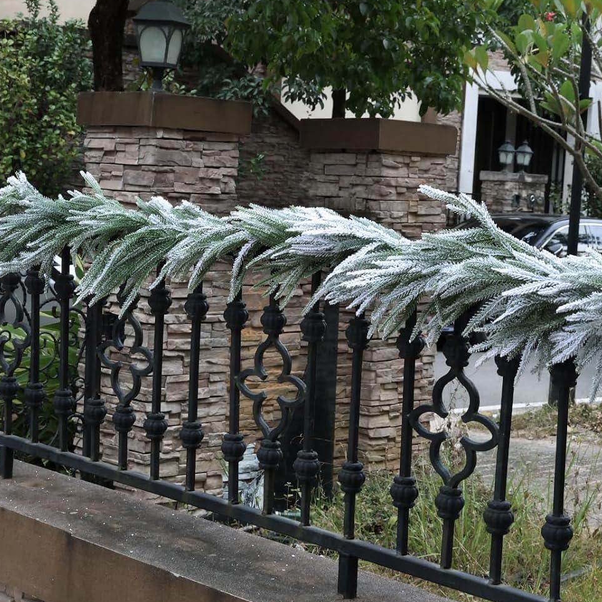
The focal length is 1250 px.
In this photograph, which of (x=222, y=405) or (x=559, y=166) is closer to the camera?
(x=222, y=405)

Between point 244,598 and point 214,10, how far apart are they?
526 inches

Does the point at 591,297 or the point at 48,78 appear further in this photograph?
the point at 48,78

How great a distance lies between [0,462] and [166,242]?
3.30 feet

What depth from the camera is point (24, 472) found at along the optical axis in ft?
13.4

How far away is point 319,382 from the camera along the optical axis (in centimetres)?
741

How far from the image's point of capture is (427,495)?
6.24 meters

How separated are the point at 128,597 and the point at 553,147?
2841 centimetres

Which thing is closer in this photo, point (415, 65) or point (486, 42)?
point (415, 65)

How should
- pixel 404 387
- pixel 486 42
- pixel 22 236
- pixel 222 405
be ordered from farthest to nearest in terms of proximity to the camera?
pixel 486 42 > pixel 222 405 > pixel 22 236 > pixel 404 387

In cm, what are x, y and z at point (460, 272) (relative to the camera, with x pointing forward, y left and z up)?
(272, -34, 6)

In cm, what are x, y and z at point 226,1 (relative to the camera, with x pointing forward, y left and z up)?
(1563, 94, 374)

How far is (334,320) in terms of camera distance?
705 centimetres

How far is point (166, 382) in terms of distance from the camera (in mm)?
6861

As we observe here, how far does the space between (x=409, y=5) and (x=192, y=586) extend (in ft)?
29.6

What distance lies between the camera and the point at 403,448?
308 cm

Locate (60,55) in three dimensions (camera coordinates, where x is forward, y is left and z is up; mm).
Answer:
(17909, 3450, 3531)

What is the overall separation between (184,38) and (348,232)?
13.6m

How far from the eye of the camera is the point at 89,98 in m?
7.27

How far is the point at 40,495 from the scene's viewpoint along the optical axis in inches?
150

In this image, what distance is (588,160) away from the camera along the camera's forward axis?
26.1 m

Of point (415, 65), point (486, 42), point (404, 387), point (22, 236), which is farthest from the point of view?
point (486, 42)

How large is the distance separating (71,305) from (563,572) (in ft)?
9.16
